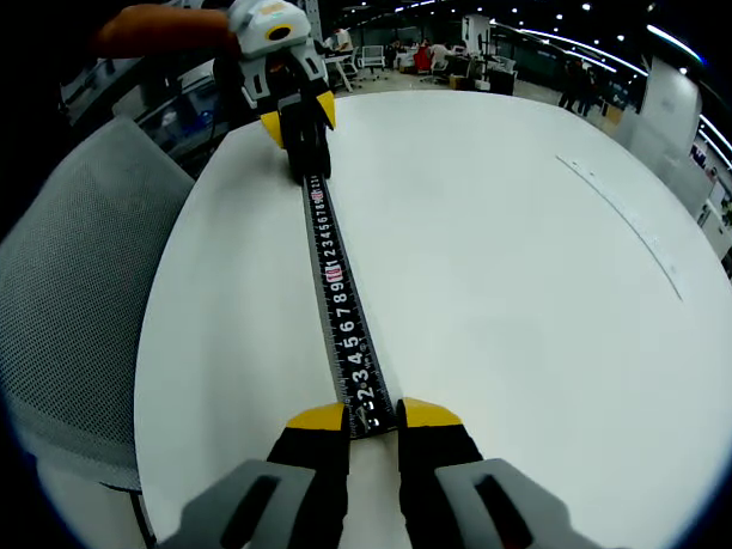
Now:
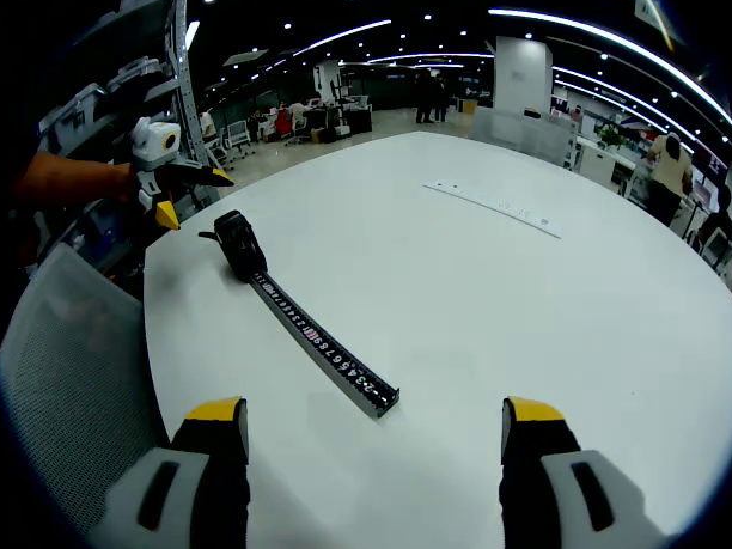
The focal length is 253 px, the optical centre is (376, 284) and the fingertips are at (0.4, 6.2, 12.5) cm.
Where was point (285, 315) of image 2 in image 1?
[315, 236]
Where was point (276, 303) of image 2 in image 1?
[315, 217]
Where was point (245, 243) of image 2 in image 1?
[306, 134]
